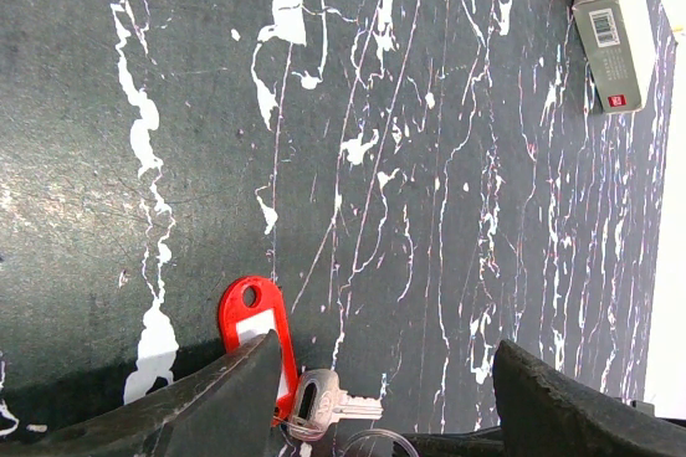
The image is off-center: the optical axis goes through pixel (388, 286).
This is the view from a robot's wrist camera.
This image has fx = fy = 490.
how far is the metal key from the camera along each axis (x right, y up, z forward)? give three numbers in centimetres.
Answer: (-2.3, -3.9, 16.3)
